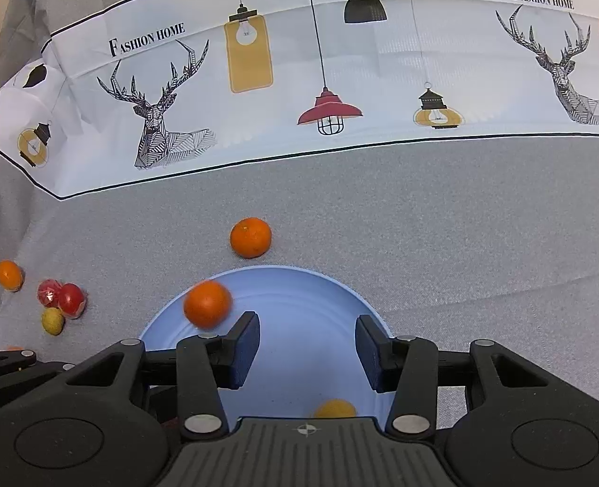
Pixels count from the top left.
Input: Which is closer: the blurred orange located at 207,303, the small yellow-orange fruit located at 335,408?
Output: small yellow-orange fruit
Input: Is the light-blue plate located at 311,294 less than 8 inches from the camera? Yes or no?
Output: no
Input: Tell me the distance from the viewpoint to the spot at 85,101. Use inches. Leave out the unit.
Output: 18.7
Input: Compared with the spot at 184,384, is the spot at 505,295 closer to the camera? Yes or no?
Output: no
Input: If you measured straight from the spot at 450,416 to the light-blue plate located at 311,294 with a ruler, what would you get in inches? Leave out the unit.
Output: 5.3
